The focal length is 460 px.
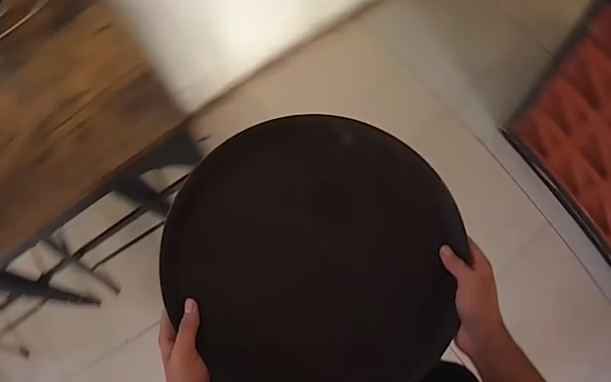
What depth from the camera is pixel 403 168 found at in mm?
554

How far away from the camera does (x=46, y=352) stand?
146.3 cm

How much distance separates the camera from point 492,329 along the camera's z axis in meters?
0.457

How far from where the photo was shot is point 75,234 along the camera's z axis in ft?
4.659

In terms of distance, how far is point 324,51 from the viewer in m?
1.864

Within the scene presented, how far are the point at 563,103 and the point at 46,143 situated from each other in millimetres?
1438

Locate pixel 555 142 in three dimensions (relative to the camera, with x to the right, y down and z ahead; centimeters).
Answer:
(89.9, -14.3, 145.2)

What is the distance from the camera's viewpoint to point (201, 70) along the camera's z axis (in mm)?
1582

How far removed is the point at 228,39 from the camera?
4.908 feet

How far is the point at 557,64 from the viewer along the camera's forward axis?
1.238 m

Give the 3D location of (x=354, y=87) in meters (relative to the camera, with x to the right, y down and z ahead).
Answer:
(0.183, -0.377, 1.653)

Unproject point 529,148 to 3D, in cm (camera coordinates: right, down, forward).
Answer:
(85.1, -13.7, 157.8)

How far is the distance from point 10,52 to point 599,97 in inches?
58.66

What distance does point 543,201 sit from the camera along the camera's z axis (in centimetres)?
156.8
